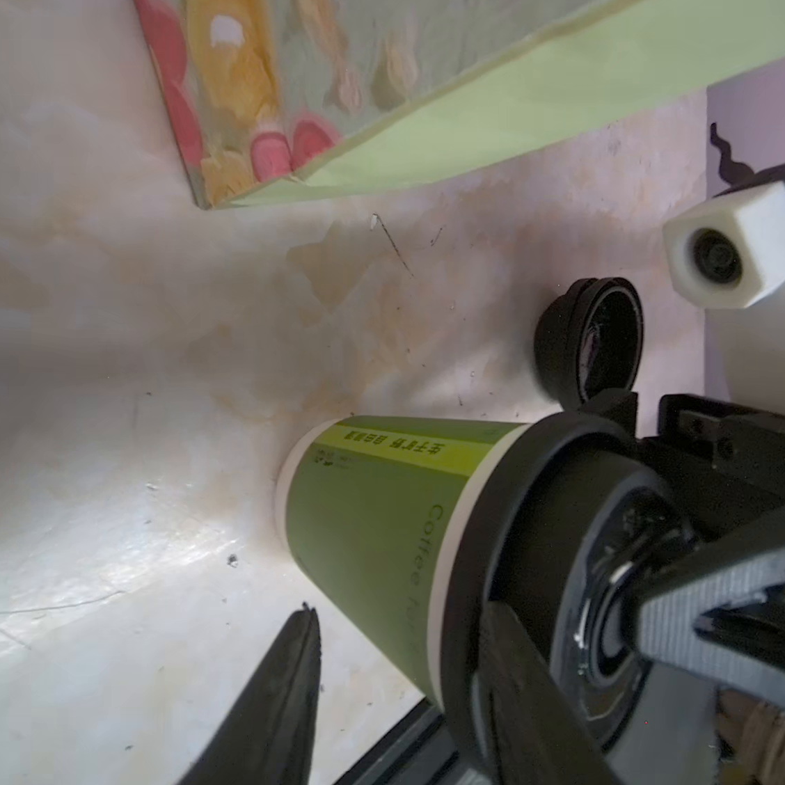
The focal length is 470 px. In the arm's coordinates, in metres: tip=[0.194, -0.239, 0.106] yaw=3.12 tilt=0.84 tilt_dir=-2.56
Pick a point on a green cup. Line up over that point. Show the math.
Green cup: at (381, 481)
Where the gripper would land: (200, 517)
Offset right in the picture ~ 0.034 m
Offset up in the picture ~ 0.018 m
Picture right, in the arm's axes = (cos(yaw), sin(yaw)) = (cos(3.12), sin(3.12)) = (-1.000, 0.022)
Picture up, in the arm's axes = (-sin(yaw), cos(yaw)) = (-0.022, -1.000)
Move = offset right * picture right + offset up * picture up = 0.034 * (-1.000, 0.022) + 0.018 * (-0.022, -1.000) = (-0.034, -0.017) m
New position = tip + move = (0.194, -0.239) + (-0.034, -0.017) = (0.160, -0.256) m
Length of the move = sqrt((-0.034)**2 + (-0.017)**2) = 0.038 m
Lined up before the move (within 0.02 m)? 0.038 >= 0.02, so no
